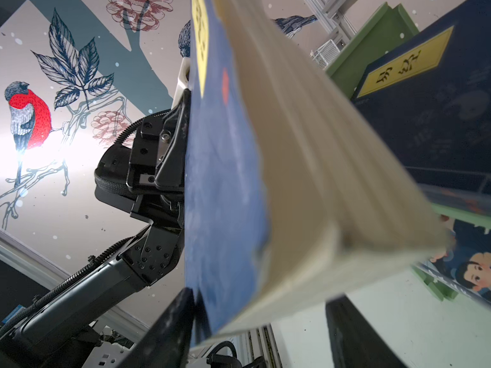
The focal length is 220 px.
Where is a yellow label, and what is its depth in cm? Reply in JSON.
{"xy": [422, 58], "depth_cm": 16.9}
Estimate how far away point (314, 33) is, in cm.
63.5
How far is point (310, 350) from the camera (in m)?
0.435
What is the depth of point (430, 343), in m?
0.308
